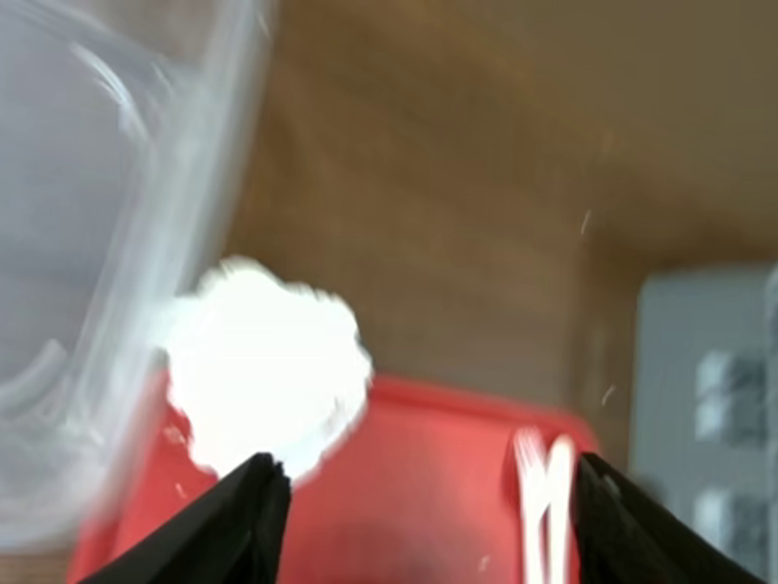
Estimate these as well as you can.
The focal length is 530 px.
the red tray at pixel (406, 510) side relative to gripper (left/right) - Left
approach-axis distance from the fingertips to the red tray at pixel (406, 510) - 5 in
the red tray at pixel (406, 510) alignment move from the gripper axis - 1 in left, then 6 in down
